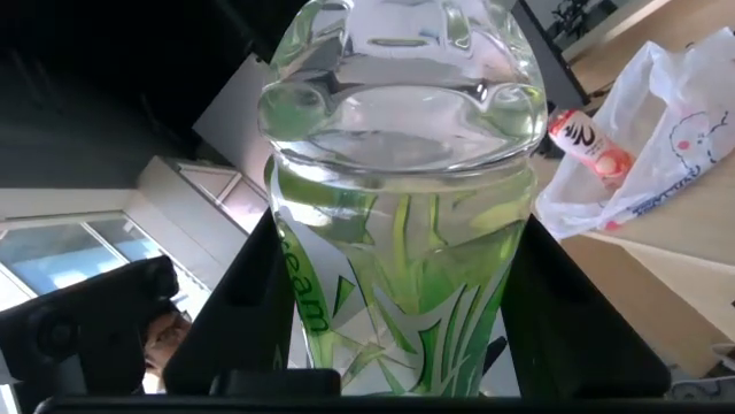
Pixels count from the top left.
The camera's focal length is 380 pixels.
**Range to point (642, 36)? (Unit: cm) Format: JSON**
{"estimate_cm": 86.4}

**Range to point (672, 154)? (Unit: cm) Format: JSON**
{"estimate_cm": 46.8}

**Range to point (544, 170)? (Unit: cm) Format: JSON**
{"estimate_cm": 98.5}

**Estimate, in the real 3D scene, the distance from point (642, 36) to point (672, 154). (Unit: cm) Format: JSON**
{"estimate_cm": 57.7}

